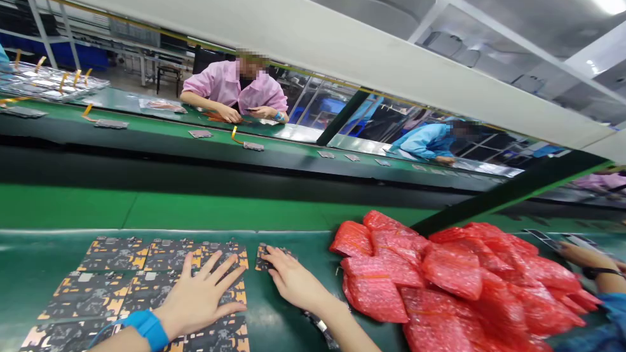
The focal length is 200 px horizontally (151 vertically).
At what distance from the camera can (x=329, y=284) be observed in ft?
1.484

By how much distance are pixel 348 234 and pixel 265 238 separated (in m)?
0.221

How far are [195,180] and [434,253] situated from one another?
2.087 ft

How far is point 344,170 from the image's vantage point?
101.1 cm

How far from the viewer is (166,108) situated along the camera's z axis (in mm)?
780

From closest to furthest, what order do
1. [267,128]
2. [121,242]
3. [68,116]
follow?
[121,242] → [68,116] → [267,128]

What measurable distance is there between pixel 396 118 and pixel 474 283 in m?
4.352

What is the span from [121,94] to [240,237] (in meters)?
1.010

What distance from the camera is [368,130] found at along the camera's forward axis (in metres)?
3.983

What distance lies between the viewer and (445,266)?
20.36 inches

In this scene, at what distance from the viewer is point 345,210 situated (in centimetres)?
72.1

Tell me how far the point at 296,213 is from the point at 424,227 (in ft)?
1.260

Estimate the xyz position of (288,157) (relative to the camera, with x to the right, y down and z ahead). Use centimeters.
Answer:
(-11.2, -11.0, 91.2)

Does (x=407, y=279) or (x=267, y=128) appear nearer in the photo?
(x=407, y=279)

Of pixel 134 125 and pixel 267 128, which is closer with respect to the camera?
pixel 134 125

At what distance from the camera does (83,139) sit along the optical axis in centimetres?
42.3

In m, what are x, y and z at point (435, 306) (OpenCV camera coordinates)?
(0.226, 0.338, 0.475)

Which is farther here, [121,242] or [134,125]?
[134,125]

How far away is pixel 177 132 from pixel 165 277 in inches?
26.10

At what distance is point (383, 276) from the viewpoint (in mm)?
479

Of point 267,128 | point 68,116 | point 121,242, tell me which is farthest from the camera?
point 267,128

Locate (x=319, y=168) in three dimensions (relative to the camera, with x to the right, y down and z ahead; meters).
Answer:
(0.021, -0.046, 0.948)

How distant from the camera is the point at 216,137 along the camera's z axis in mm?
785
